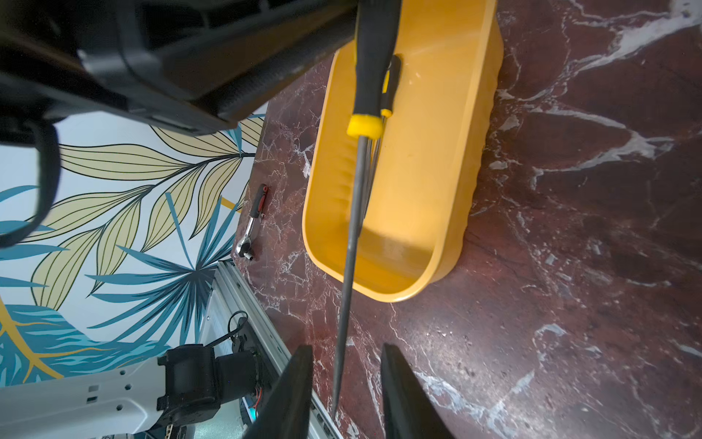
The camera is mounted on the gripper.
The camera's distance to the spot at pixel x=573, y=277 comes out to 16.1 cm.
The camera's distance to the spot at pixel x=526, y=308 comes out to 17.7 cm.
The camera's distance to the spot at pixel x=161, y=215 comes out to 54.2 cm.
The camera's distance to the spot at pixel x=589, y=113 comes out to 16.5 cm.
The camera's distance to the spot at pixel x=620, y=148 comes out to 15.3 cm.
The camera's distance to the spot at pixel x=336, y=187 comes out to 29.5 cm.
